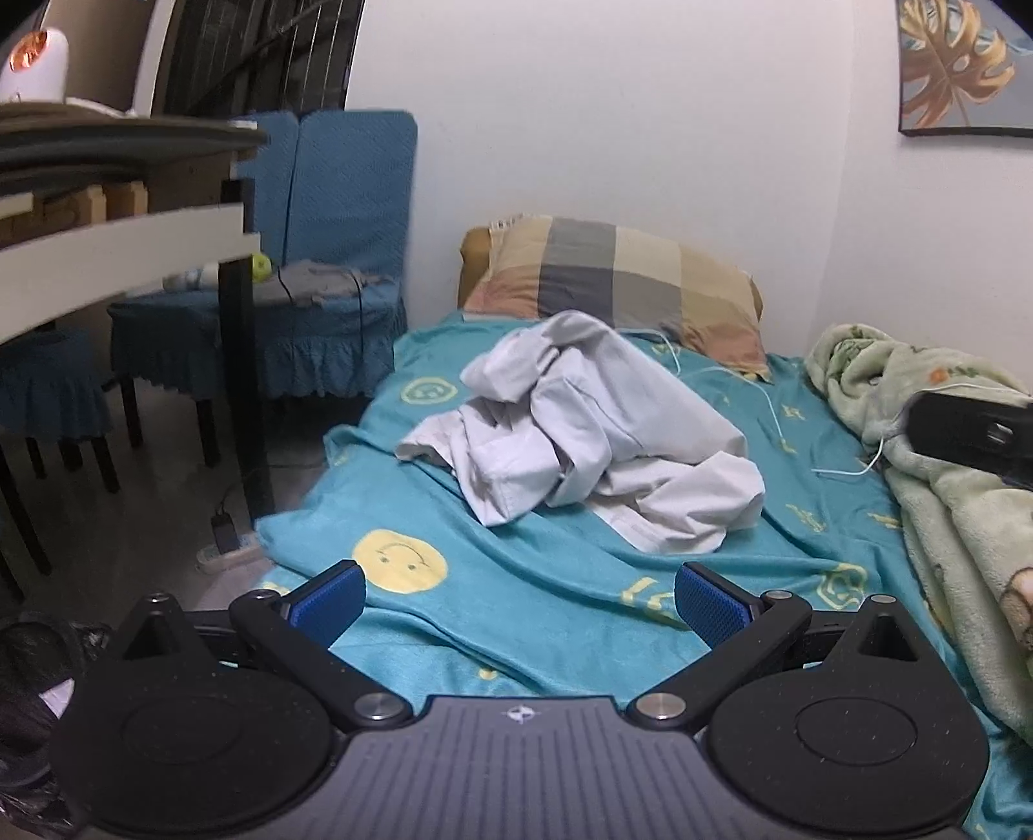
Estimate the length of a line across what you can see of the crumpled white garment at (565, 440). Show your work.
Real size ≈ 28.1 cm
Edge pixels: (468, 363), (709, 553)
Size in pixels = sqrt((709 - 468)^2 + (553 - 363)^2) = 307 px
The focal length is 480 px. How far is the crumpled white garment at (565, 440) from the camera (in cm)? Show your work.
Distance = focal length * real size / size in pixels = 480 * 28.1 / 307 = 43.9 cm
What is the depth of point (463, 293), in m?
1.232
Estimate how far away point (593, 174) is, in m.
1.209
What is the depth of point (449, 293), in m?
1.379
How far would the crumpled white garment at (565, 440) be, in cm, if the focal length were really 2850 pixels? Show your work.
Distance = focal length * real size / size in pixels = 2850 * 28.1 / 307 = 260.9 cm
